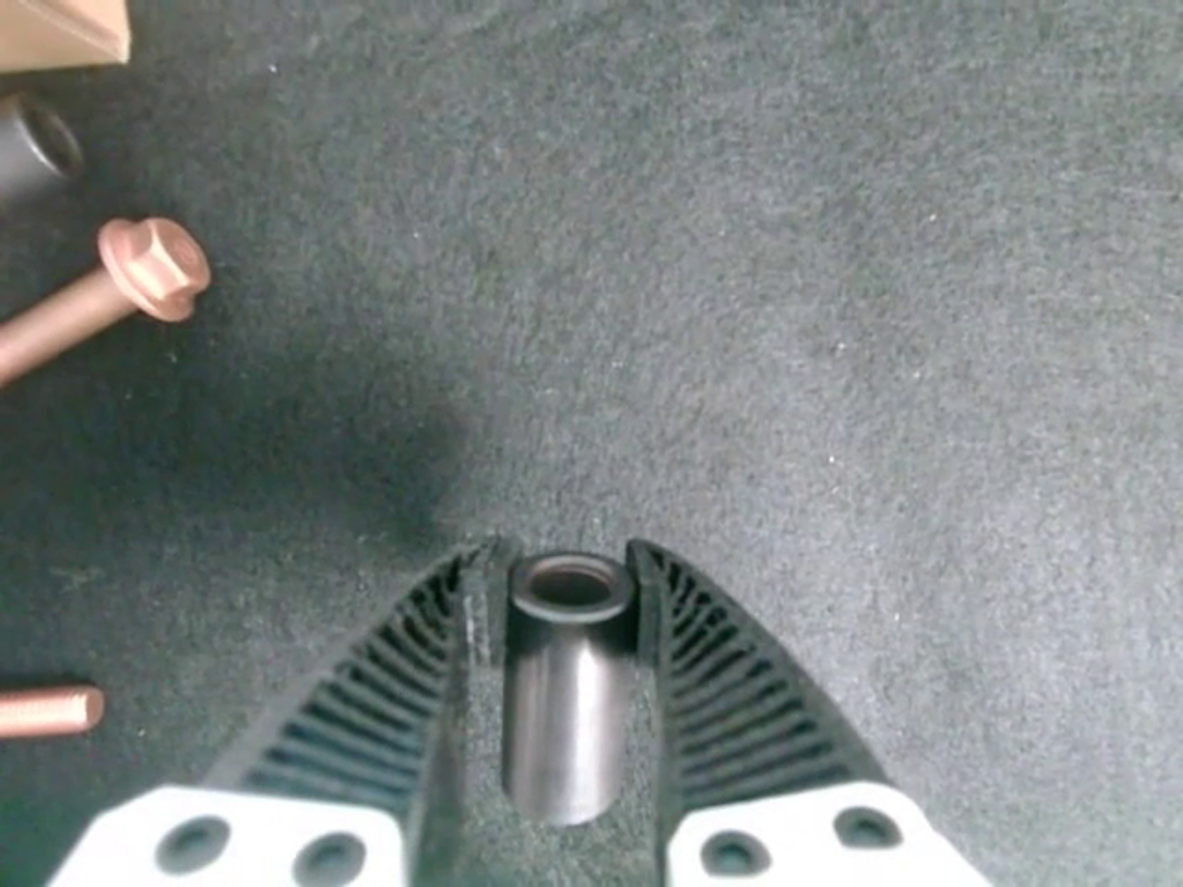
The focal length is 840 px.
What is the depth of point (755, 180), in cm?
16.9
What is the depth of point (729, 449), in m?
0.176
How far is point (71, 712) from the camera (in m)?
0.179
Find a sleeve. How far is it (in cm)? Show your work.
Position in the image: (566, 695)
Edge pixels: (568, 825), (574, 553)
Apparent span = √((574 − 568)² + (825 − 553)²) = 272 px
Real span ≈ 4.0 cm
Depth = focal length × real span / apparent span = 840 × 4.0 / 272 = 12.4 cm
